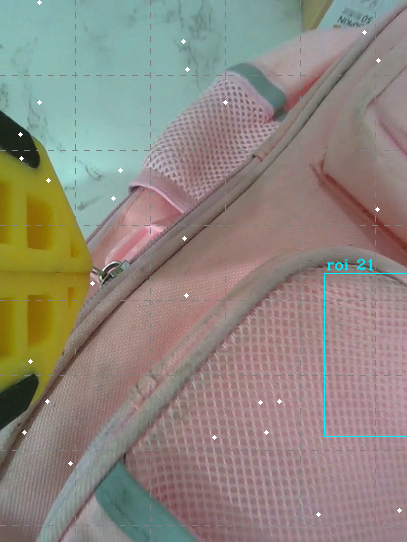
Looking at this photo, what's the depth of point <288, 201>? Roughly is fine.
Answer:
5 inches.
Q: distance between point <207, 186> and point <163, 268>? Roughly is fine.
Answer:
3 inches.
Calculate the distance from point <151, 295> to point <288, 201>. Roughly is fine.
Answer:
2 inches.
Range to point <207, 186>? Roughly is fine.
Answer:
7 inches.
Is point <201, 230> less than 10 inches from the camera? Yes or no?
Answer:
Yes.
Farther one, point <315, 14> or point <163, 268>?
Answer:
Point <315, 14>.
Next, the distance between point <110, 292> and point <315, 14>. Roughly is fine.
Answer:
13 inches.
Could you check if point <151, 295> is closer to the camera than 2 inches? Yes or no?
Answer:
No.
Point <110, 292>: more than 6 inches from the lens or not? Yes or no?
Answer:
No.
